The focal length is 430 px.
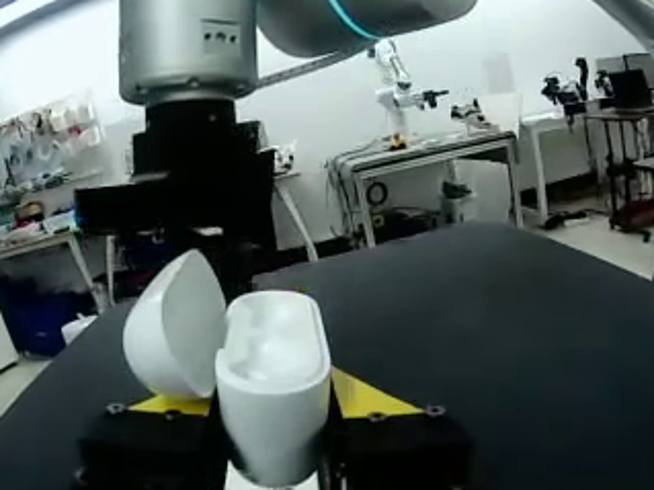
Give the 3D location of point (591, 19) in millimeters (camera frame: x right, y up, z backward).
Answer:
(2395, 1886, -2901)

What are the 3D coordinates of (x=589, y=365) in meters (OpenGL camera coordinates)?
(0.204, -0.097, -0.282)

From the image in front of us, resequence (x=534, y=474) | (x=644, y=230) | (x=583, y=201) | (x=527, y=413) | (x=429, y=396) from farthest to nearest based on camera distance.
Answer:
1. (x=583, y=201)
2. (x=644, y=230)
3. (x=429, y=396)
4. (x=527, y=413)
5. (x=534, y=474)

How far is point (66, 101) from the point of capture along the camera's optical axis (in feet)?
9.006

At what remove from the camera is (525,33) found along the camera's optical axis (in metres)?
2.899

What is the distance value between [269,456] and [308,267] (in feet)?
1.915

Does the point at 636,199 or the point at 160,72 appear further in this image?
the point at 636,199

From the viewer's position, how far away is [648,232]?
2113 mm

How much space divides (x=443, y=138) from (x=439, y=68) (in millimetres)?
820

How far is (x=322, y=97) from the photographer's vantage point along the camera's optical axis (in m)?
2.906

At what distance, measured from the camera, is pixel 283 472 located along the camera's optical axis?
9.5 centimetres

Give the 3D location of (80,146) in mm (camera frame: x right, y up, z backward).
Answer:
(-1849, 724, -2828)

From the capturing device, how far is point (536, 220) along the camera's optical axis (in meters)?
2.941

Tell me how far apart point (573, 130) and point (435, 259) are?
3427 mm

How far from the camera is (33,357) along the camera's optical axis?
2.316m

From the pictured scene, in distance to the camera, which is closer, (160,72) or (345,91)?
(160,72)

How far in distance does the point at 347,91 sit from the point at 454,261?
2582 millimetres

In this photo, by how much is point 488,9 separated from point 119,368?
136.07 inches

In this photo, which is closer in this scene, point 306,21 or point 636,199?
point 306,21

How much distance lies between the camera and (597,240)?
233.0cm

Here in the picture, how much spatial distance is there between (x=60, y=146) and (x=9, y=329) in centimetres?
145.0

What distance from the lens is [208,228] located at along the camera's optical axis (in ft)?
0.840

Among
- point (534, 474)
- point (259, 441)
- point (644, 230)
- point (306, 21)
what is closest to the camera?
point (259, 441)
